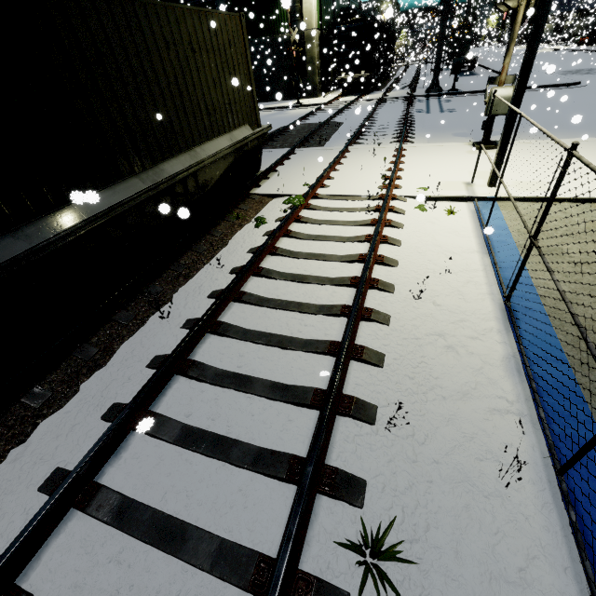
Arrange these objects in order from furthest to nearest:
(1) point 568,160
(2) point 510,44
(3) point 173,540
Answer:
(2) point 510,44, (1) point 568,160, (3) point 173,540

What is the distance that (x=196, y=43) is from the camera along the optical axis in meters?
6.45

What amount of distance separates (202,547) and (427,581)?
176 cm

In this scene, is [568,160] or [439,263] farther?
[439,263]

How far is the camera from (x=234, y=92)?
7945 millimetres

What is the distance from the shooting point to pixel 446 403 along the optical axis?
3.31m

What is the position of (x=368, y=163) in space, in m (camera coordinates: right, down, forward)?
(2.41, -4.62, 10.23)

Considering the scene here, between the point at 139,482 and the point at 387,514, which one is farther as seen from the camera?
the point at 139,482

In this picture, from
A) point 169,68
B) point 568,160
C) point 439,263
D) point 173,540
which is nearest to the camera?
point 173,540

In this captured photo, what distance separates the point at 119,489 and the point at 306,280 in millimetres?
3686

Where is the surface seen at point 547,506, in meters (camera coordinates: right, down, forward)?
(2.10, 1.75, 2.51)

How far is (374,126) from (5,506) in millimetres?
18191

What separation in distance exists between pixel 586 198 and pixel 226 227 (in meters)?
8.23

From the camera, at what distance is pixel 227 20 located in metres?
7.38

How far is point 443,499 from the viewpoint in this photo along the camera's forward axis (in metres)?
2.63

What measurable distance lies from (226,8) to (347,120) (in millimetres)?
19283

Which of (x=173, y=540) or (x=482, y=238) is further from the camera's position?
(x=482, y=238)

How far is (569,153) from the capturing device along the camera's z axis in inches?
123

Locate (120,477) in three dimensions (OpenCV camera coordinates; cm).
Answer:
(-175, 177, 294)

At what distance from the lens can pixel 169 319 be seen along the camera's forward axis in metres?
4.88

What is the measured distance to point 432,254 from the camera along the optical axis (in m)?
5.68

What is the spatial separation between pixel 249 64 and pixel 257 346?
8417 millimetres

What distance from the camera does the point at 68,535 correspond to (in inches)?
103
